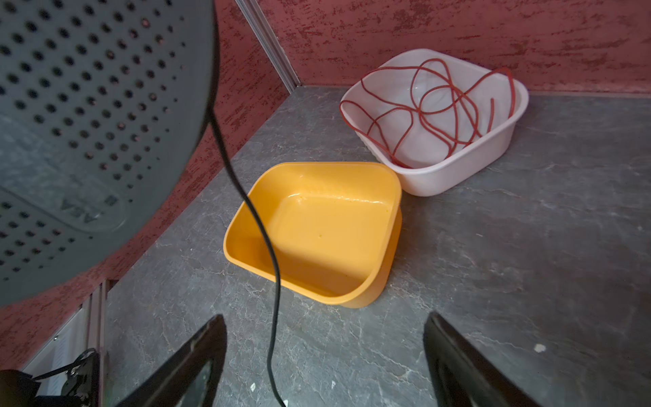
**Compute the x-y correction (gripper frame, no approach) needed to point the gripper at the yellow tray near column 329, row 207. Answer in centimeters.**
In the gripper's frame, pointing the fingers straight at the yellow tray near column 329, row 207 calls for a shift of 1.5 centimeters to the right and 8.7 centimeters down.

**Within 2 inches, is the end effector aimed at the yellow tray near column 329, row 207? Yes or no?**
no

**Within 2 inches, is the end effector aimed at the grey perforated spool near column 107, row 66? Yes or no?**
no

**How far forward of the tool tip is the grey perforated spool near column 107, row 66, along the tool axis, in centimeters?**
4.0 centimeters or so.

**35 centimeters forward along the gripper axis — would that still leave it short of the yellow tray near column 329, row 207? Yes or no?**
no

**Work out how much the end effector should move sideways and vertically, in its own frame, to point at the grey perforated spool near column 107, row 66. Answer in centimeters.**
Move 8.2 centimeters to the left and 9.0 centimeters up.

